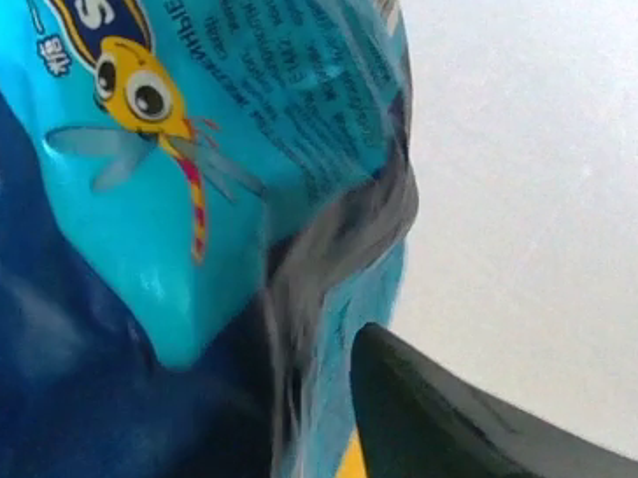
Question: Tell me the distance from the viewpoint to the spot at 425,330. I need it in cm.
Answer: The spot at 425,330 sits about 48.2 centimeters away.

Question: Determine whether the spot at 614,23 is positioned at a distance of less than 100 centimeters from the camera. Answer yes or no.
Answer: yes

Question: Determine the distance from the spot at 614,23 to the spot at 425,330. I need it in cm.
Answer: Straight line: 22.3 centimeters.

